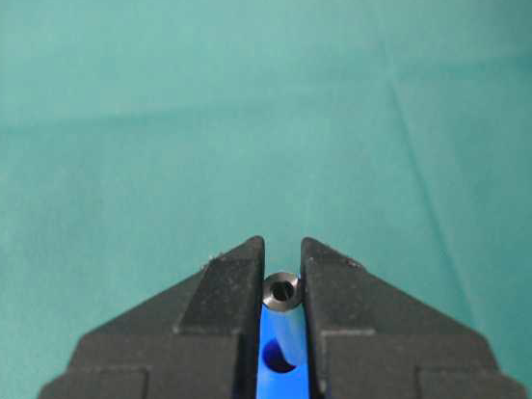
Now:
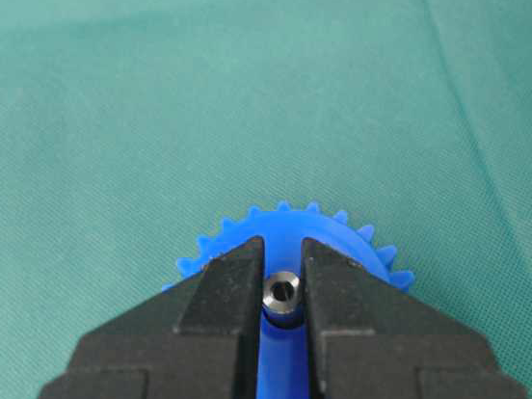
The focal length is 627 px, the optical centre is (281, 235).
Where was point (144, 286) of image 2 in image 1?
hidden
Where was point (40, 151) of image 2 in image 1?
[81, 223]
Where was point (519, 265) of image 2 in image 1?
[471, 325]
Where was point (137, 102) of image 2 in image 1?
[161, 183]
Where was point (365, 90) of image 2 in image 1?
[349, 176]
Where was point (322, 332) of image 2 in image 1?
on the gripper
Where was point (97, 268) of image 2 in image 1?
hidden
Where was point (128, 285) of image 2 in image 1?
hidden
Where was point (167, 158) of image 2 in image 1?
[185, 231]
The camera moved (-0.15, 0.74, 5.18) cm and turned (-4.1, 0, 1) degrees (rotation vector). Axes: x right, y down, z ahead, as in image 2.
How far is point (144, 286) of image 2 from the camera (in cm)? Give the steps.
In image 1: hidden, so can't triangulate
Depth by eye ~ 22.1 cm
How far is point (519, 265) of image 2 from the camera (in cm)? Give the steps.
In image 1: (471, 325)
Lens distortion: small
With the camera's turn undone = (471, 325) rotated by (4.1, 0, -1) degrees = (471, 276)
Disparity in x = 471 - 519 = -48 px
Pixels from centre = 471 - 281 = 190 px
Depth = (focal length * move right - pixels from centre * move ahead) / disparity = (627 * (-0.15) - 190 * 5.18) / (-48) = (-94.05 - 984.2) / (-48) = -1078.25 / (-48) = 22.5 cm
